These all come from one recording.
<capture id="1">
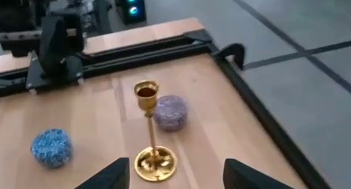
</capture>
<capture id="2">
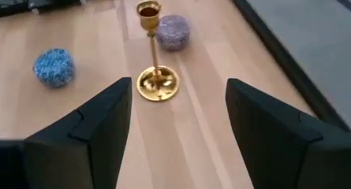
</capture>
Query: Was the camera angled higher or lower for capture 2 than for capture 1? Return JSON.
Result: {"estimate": "lower"}
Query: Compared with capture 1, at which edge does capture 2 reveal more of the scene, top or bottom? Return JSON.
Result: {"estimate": "bottom"}
